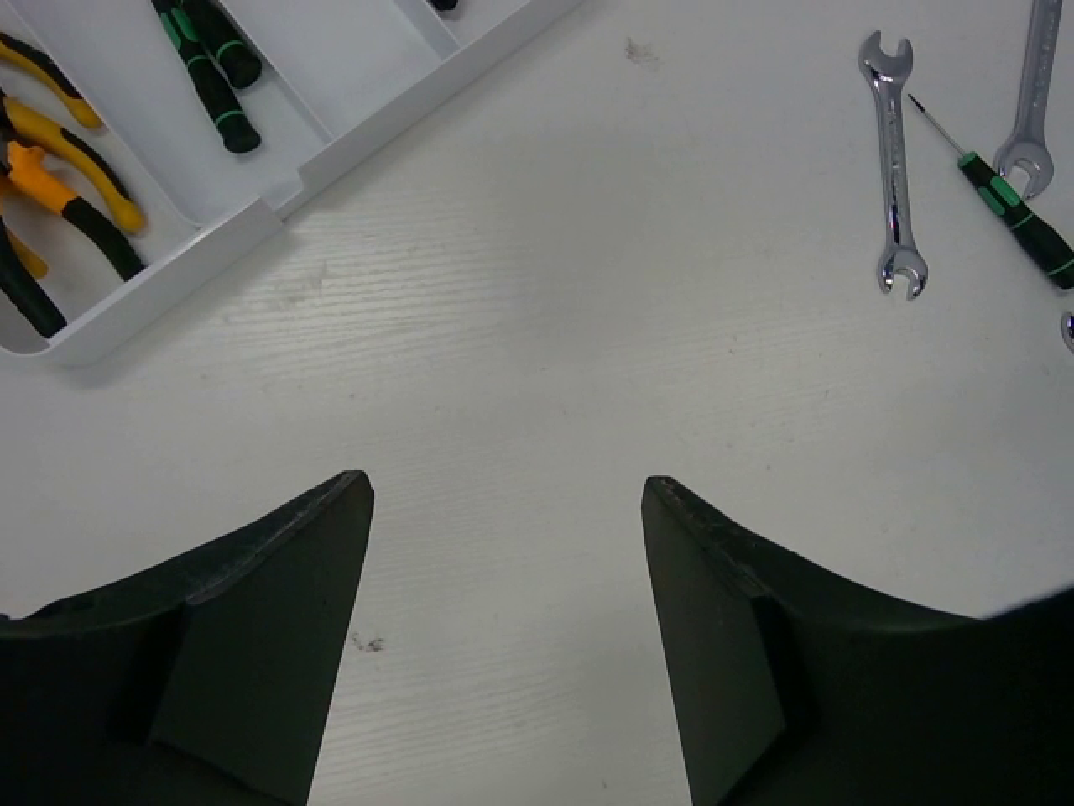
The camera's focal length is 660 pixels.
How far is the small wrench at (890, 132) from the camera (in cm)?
38.9
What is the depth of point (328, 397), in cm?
34.1
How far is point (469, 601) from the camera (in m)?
0.343
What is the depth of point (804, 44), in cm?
37.6
